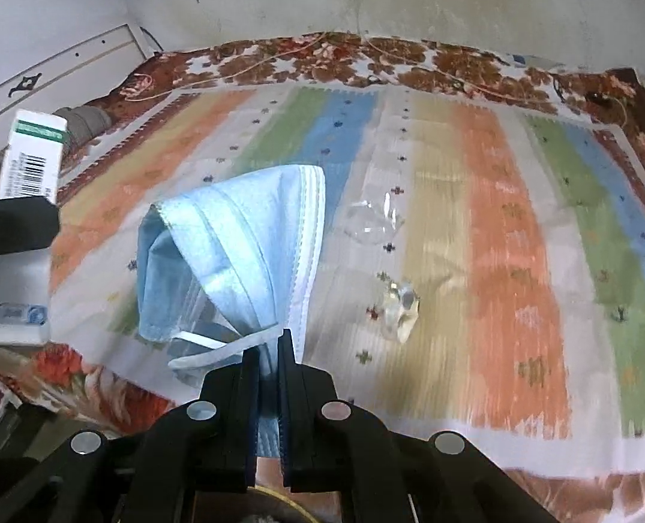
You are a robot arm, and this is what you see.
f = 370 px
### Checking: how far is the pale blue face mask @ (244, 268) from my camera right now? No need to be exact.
11 cm

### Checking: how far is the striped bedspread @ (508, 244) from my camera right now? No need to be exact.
46 cm

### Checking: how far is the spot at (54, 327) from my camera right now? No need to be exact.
38 cm

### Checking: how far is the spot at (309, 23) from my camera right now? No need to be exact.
109 cm

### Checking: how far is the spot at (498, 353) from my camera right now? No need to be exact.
35 cm

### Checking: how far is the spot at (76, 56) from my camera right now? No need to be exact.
96 cm

